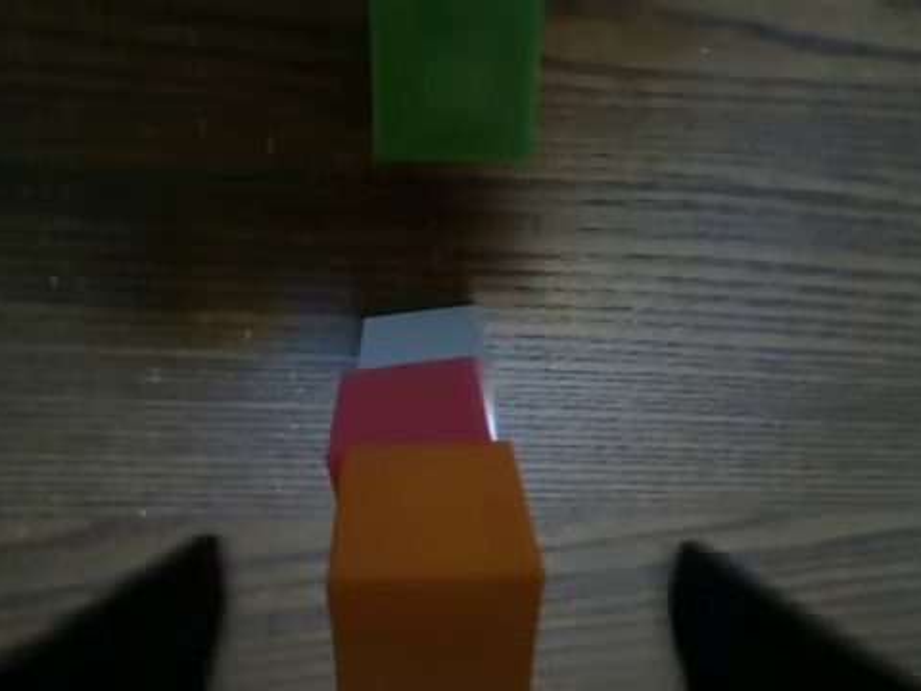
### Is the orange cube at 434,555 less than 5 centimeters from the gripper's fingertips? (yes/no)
Yes.

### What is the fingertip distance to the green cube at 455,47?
Approximately 3.2 inches.

